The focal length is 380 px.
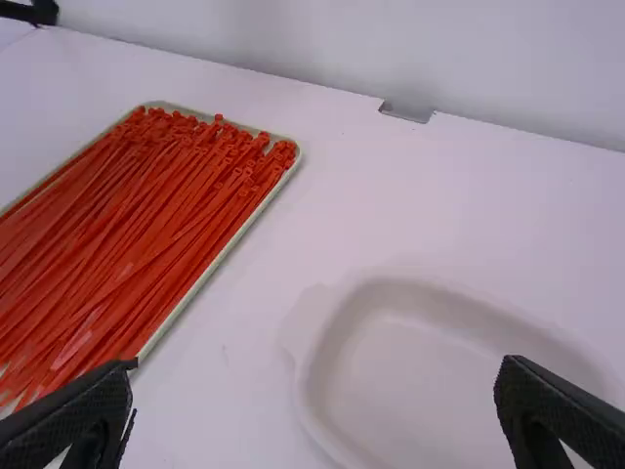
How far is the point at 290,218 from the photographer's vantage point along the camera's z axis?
0.391 metres

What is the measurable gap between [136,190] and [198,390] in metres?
0.227

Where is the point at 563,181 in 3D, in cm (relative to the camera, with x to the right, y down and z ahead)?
(25.9, -6.0, 39.2)

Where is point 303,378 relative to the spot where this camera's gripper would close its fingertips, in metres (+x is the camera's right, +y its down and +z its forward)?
(-0.008, 0.057, 0.156)

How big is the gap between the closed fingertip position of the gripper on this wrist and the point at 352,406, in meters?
0.200

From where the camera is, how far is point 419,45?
0.455m

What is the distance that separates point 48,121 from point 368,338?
531 millimetres

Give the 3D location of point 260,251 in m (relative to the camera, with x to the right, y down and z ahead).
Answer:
(-0.051, 0.012, 0.368)

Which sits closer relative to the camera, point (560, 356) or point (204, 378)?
point (560, 356)

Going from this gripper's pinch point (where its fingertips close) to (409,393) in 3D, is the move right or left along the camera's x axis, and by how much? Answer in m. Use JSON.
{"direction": "right", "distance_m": 0.069}

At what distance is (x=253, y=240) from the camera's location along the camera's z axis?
14.82 inches

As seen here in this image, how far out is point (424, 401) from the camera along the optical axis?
0.271 m

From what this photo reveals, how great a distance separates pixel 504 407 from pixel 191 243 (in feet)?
1.059

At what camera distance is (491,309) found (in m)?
0.275

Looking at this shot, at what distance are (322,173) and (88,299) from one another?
0.857 ft

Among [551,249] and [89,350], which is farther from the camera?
[551,249]

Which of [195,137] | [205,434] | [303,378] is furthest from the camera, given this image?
[195,137]

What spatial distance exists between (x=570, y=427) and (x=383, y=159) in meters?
0.386

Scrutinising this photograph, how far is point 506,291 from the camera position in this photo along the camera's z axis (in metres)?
0.321

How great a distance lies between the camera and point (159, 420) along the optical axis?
282 mm

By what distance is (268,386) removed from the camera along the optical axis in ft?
0.952

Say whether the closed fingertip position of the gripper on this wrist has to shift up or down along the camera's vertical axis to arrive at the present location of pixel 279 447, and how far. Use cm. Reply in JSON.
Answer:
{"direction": "down", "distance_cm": 11.0}

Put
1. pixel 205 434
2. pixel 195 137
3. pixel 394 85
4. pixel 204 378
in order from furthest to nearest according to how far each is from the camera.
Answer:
pixel 394 85, pixel 195 137, pixel 204 378, pixel 205 434

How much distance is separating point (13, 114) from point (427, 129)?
0.578 metres

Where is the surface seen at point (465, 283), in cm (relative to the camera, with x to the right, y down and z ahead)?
(13.1, 3.9, 32.9)

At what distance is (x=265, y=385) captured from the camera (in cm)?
29.1

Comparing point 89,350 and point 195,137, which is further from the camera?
point 195,137
